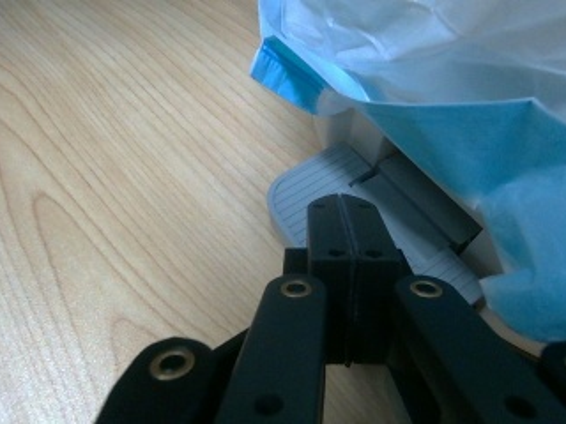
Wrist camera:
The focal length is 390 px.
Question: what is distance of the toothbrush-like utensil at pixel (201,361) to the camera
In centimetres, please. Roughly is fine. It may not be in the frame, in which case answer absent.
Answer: absent

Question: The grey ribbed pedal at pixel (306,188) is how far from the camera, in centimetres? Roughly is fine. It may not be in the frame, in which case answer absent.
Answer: 11 centimeters

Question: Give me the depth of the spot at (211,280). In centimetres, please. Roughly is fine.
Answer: 12 centimeters

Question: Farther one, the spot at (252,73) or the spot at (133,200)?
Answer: the spot at (133,200)

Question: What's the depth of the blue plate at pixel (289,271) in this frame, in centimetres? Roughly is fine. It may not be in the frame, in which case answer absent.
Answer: absent

